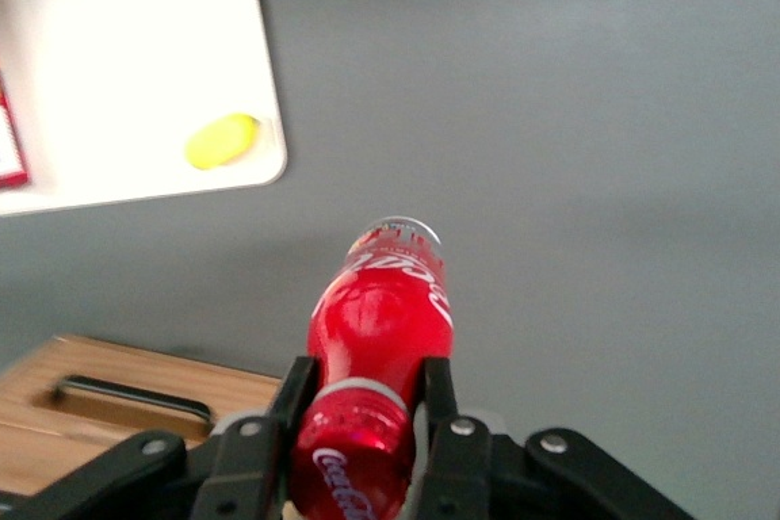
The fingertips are 44 cm off the table.
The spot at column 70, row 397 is 10 cm above the table.
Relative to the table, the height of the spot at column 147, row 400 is 10 cm.
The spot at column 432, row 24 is 0 cm above the table.
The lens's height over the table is 57 cm.
